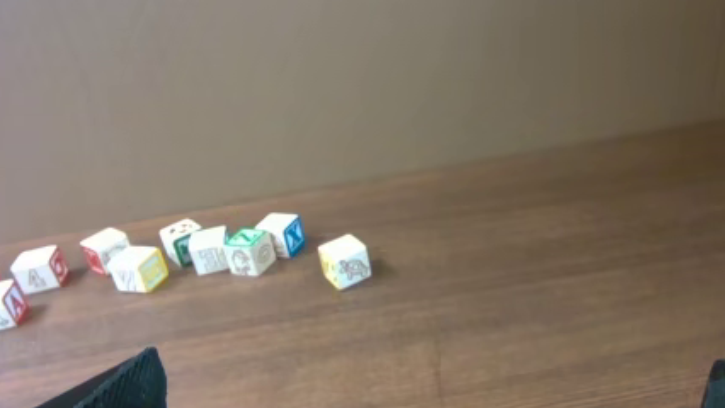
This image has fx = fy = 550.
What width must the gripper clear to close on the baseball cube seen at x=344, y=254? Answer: 3.9 centimeters
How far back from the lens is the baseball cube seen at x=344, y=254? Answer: 44.1 centimeters
